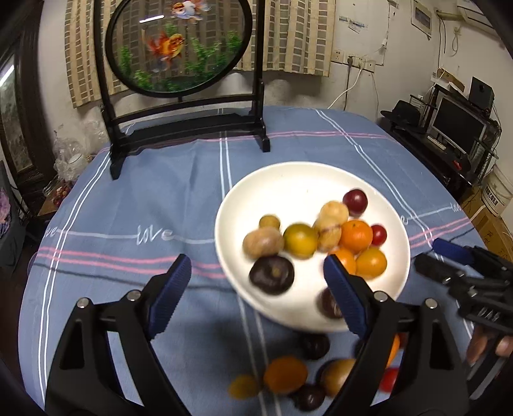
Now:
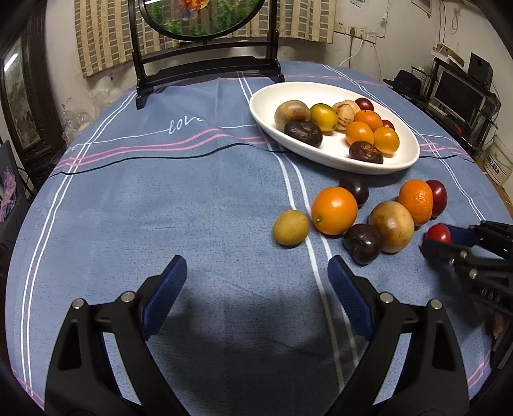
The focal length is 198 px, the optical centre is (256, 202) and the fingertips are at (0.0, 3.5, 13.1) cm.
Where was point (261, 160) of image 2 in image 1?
[223, 311]
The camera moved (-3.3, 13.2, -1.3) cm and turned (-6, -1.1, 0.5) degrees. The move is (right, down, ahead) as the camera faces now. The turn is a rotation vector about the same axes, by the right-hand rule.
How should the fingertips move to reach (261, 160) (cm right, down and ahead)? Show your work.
In image 1: (223, 311)
Lens distortion: too large to triangulate
Depth ~ 19.7 cm
Right of the camera = (x - centre x) * depth / focal length = (261 - 256) * 19.7 / 198 = 0.5 cm
Down from the camera = (y - centre y) * depth / focal length = (160 - 202) * 19.7 / 198 = -4.2 cm
From the fingertips = (right, down, depth) - fingertips = (0.5, -4.2, 19.7) - (0.0, 3.5, 13.1) = (0.5, -7.7, 6.6) cm
Would the fingertips close on that exact spot? no
